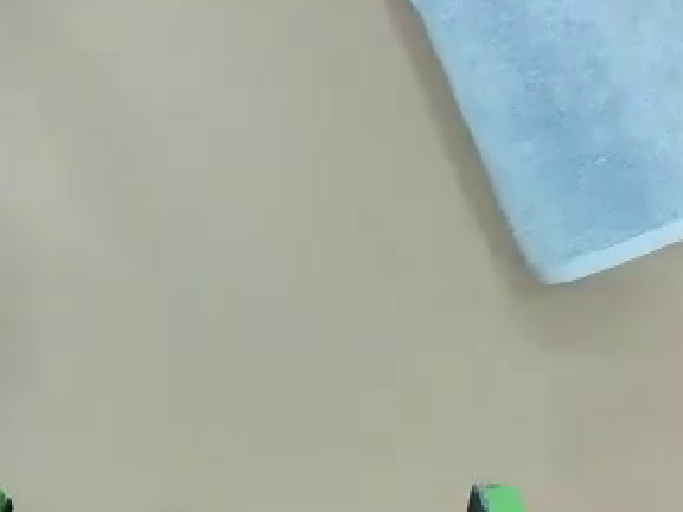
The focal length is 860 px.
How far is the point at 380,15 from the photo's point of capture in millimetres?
324

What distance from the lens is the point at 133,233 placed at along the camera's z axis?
1.140 feet

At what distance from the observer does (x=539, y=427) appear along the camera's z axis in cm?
34.3

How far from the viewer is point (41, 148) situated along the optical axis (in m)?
0.35

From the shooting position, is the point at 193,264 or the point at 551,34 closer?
the point at 551,34

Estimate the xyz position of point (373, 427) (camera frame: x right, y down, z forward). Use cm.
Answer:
(1.4, 7.1, 35.0)

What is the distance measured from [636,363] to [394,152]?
12.9 cm

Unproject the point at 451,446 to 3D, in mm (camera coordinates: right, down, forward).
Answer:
(47, 78, 348)

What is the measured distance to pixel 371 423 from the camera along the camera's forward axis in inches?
13.78

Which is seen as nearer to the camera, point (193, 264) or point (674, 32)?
point (674, 32)

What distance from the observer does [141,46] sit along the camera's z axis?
0.33 metres

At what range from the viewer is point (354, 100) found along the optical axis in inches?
12.99

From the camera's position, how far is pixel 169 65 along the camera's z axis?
0.33 m

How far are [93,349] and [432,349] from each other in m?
0.14

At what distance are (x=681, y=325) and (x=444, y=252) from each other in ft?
0.34

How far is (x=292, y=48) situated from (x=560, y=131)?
4.27 inches

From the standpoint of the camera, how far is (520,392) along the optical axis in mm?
342

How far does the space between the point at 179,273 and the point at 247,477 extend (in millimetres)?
93

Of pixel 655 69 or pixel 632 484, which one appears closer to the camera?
pixel 655 69

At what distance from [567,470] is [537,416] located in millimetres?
28

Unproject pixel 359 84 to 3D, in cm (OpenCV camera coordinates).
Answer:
(0.8, -6.6, 32.9)
